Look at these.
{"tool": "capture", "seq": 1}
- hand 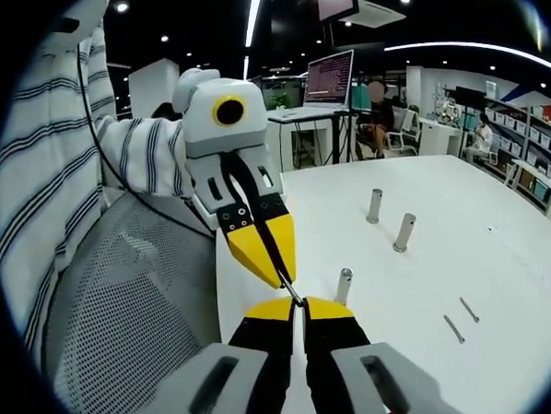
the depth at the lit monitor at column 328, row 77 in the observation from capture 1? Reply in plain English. The lit monitor at column 328, row 77 in the observation from capture 1 sits about 25.5 inches away.
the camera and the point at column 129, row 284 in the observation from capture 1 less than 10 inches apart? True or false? True.
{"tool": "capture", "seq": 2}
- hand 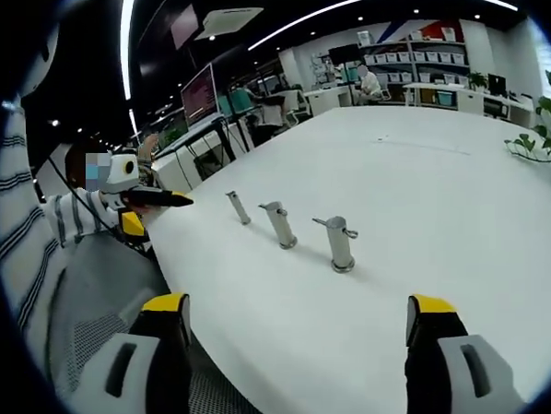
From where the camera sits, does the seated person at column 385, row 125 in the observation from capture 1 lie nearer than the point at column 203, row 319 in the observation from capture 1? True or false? False.
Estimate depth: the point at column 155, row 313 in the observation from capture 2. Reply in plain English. That's 2.7 inches.
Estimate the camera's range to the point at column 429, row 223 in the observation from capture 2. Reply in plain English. Approximately 7.7 inches.
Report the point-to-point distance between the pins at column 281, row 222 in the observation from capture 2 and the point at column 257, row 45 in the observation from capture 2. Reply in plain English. It comes to 254.9 inches.
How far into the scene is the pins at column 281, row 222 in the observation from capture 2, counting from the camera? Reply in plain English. 9.4 inches or so.
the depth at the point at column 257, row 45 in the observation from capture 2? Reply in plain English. About 173.8 inches.
